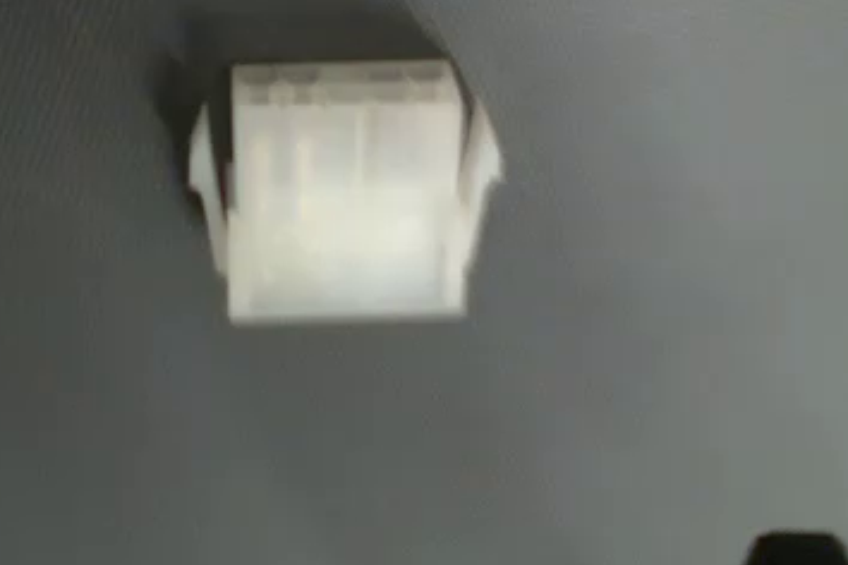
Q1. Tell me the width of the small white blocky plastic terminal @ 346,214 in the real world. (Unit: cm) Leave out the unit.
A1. 3.1

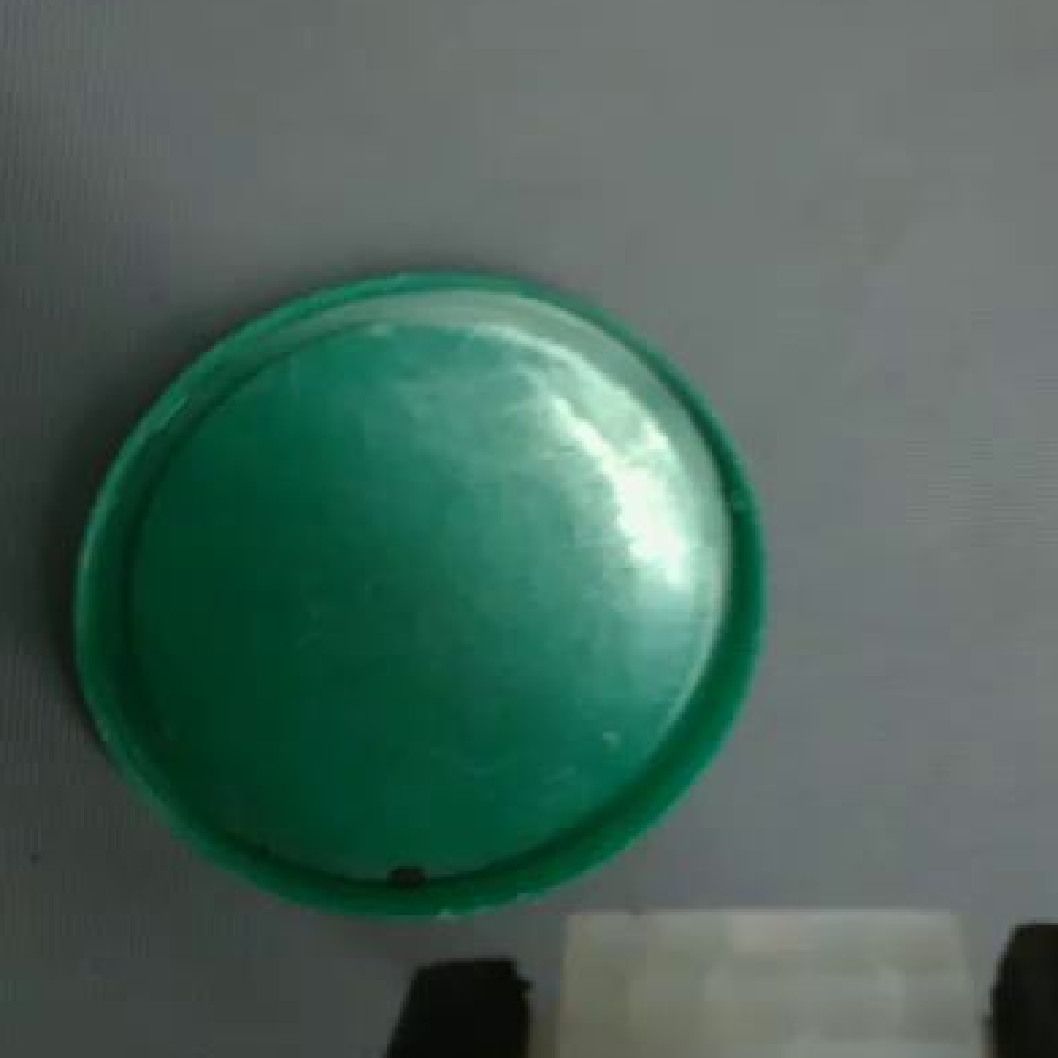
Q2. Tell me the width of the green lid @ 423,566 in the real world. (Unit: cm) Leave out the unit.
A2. 8.9

